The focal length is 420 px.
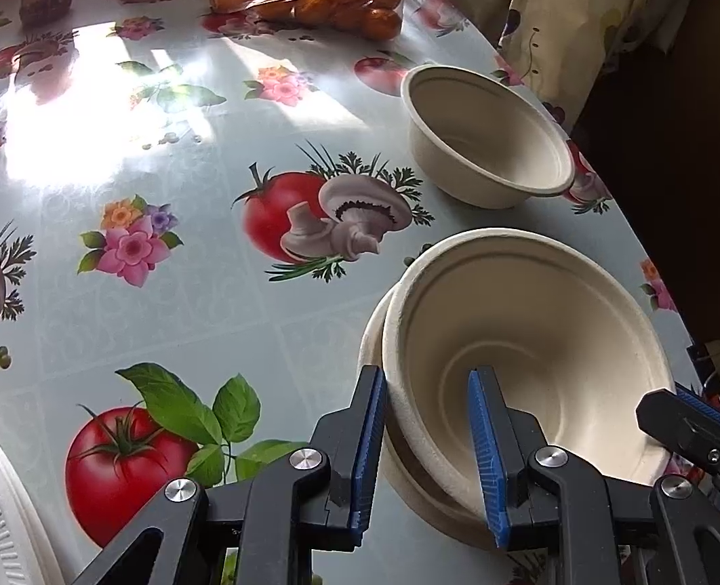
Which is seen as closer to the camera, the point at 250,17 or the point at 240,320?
the point at 240,320

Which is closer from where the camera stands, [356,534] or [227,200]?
[356,534]

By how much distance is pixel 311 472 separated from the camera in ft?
0.261

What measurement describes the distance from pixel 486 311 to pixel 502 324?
1.2 cm

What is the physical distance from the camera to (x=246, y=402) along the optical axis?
0.175 meters

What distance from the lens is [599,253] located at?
28.9cm

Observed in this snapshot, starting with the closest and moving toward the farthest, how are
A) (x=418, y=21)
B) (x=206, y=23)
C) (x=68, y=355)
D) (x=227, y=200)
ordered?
(x=68, y=355) < (x=227, y=200) < (x=206, y=23) < (x=418, y=21)

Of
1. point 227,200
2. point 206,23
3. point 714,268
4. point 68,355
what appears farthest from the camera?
point 714,268

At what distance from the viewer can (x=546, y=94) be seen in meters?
0.493

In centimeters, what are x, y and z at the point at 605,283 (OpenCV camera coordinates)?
(11.2, -0.3, 16.8)

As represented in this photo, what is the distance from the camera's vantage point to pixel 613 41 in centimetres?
41.7

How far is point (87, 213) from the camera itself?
0.643 ft

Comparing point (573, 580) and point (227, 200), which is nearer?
point (573, 580)

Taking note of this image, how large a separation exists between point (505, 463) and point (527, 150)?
0.883 feet

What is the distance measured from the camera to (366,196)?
253 mm

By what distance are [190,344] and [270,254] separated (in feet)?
0.209

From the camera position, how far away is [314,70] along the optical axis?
311 millimetres

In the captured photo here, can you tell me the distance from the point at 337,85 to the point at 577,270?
24.0 cm

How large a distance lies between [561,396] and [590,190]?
223 millimetres

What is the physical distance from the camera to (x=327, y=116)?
28.3cm

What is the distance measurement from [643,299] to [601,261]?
50 mm

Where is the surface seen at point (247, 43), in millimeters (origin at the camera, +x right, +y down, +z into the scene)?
(-108, -216, 312)

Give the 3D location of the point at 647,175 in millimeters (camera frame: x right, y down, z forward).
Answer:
(660, -270, 773)
